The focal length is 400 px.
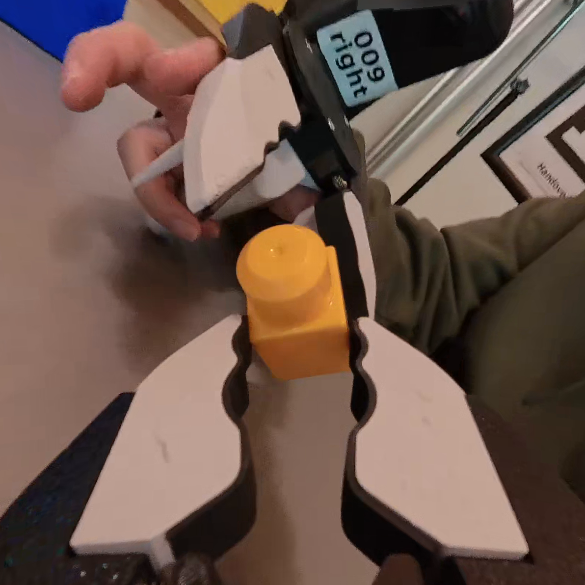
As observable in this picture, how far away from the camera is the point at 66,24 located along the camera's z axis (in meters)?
0.289

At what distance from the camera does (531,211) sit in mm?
412

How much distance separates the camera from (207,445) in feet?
0.245

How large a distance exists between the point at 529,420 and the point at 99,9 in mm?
436

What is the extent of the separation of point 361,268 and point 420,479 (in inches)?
4.72

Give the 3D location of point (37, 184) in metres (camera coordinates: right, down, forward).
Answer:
(-0.125, -0.050, 0.209)

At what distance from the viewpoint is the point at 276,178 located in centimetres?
20.1

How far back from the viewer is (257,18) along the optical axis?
0.165 m

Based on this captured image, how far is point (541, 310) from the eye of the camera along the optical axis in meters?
0.355

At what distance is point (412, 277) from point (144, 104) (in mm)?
280

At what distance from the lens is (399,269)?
0.377 metres

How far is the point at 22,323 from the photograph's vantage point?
0.502 ft

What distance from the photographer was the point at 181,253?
25.7 cm

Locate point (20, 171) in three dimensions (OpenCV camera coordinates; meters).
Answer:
(-0.131, -0.056, 0.207)

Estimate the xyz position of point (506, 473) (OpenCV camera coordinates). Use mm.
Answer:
(40, 34, 68)

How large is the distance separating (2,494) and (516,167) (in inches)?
33.87
